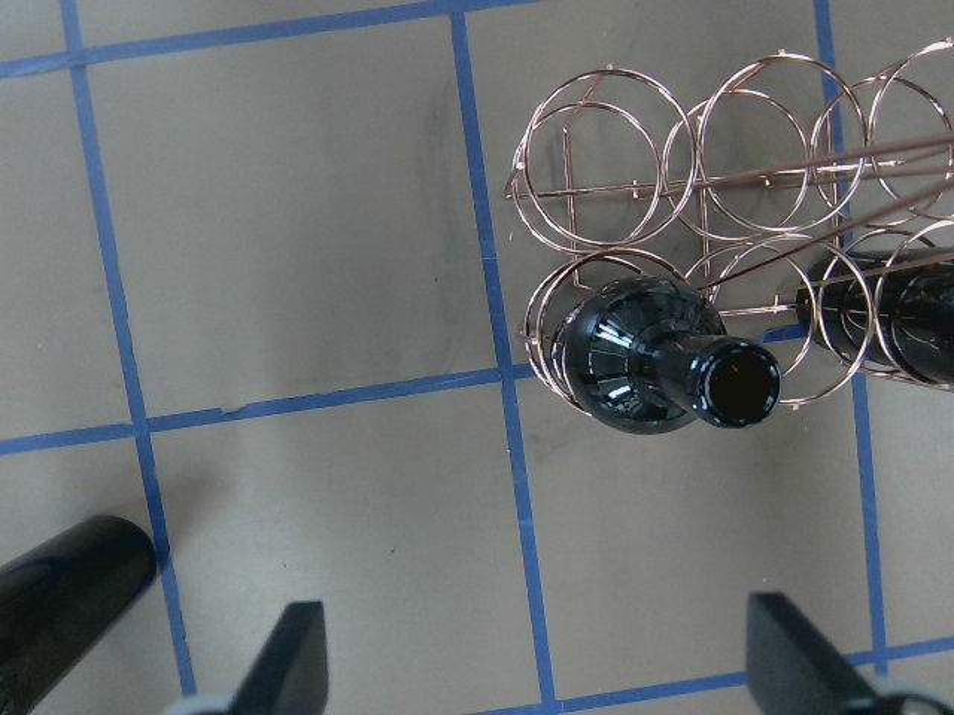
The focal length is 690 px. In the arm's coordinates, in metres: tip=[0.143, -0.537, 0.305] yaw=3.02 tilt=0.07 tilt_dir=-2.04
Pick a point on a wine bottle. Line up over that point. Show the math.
Wine bottle: pixel (644, 353)
Going straight down, the gripper lands at: (490, 430)
Error right in the image: about 0.056 m
Error up in the image: about 0.056 m
Image right, in the arm's axes = (cos(yaw), sin(yaw)) = (cos(3.02), sin(3.02)) = (-0.993, 0.121)
Image up, in the arm's axes = (-sin(yaw), cos(yaw)) = (-0.121, -0.993)
Move = error right * image right + error up * image up = 0.056 * (-0.993, 0.121) + 0.056 * (-0.121, -0.993) = (-0.062, -0.049) m
Goal = tip + move = (0.143, -0.537) + (-0.062, -0.049) = (0.081, -0.586) m
Length of the move = sqrt((-0.062)^2 + (-0.049)^2) = 0.079 m
Lined up already (within 0.02 m)? 0.079 >= 0.02, so no
